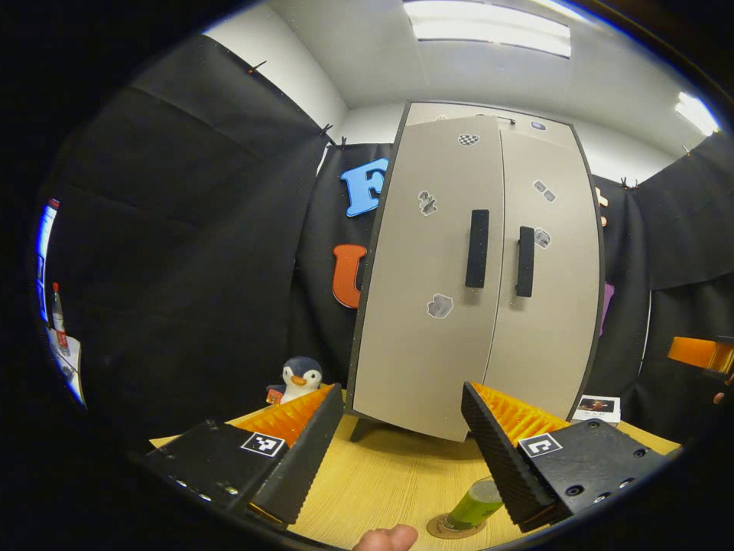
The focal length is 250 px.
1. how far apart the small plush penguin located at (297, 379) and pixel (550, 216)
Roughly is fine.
0.67 meters or so.
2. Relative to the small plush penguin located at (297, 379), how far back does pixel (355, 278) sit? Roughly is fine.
Approximately 0.45 meters.
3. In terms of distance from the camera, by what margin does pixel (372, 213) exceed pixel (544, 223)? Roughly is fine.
That's about 0.71 meters.
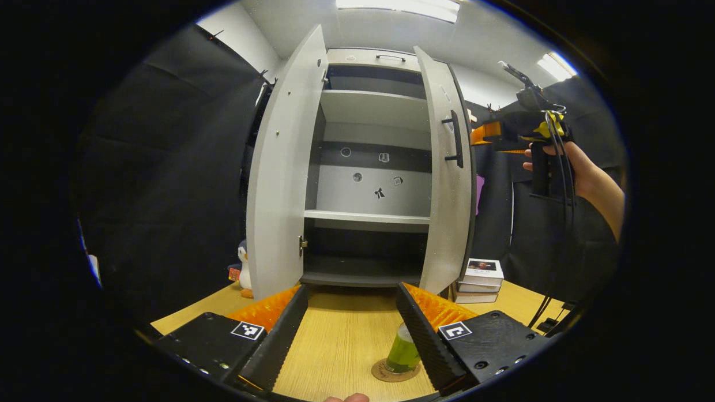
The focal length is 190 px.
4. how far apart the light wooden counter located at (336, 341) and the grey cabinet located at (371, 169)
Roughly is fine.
0.66 meters or so.
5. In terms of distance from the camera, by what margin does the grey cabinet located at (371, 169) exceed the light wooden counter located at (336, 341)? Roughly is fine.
That's about 0.44 meters.
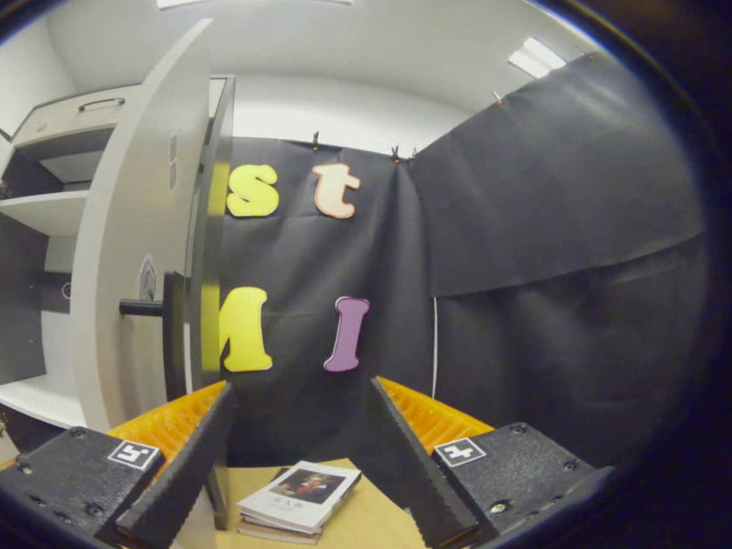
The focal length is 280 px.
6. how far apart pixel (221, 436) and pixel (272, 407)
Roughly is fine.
0.74 meters or so.
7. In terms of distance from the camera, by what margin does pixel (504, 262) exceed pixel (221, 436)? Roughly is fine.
That's about 0.59 meters.
